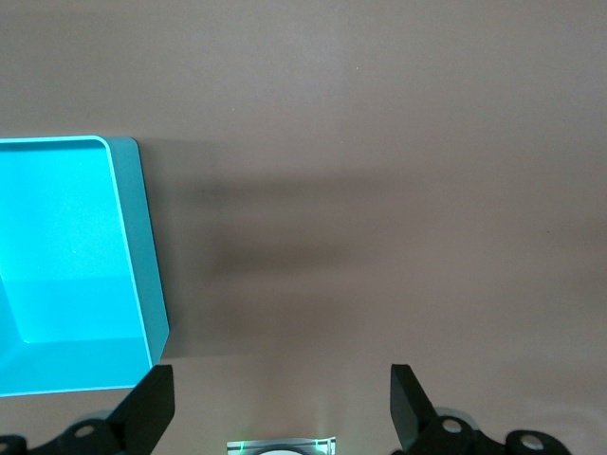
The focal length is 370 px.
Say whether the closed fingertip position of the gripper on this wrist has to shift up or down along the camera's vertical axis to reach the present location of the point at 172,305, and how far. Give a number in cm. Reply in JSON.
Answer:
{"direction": "down", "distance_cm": 5.1}

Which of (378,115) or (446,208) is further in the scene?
(446,208)

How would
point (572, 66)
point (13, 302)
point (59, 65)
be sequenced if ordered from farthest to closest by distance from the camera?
point (13, 302) → point (572, 66) → point (59, 65)

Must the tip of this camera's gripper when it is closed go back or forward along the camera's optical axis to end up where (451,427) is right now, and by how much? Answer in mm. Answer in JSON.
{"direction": "back", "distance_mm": 62}

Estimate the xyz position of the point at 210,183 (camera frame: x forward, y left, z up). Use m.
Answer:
(0.503, 0.132, 0.066)

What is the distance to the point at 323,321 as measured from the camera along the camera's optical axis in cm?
58.4

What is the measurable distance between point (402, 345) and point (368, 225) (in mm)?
222

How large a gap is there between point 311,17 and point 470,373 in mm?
612

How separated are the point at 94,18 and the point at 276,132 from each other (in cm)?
25.1

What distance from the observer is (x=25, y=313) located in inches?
21.85

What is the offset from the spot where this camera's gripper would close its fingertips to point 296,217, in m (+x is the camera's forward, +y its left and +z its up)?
(0.361, 0.004, 0.082)

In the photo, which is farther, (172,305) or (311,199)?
(172,305)

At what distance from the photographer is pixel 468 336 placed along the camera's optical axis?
60.9 centimetres

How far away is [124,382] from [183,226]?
22.5 cm

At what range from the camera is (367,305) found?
579 mm

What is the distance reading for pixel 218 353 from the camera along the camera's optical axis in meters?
0.59

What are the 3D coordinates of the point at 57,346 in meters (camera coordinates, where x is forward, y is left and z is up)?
(0.566, 0.387, -0.178)

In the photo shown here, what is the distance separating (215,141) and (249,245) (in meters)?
0.15

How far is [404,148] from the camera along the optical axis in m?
0.50

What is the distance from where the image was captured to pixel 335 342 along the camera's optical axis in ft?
1.96

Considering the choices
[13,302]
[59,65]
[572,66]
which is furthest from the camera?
[13,302]

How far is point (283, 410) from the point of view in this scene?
25.20 inches

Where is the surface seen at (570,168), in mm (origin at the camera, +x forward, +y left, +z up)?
(523, -380, 91)

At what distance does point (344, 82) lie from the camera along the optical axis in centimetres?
47.0

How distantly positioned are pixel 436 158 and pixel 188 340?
466 mm

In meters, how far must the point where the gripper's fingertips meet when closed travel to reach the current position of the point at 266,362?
0.47

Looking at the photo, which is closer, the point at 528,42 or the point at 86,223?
the point at 528,42
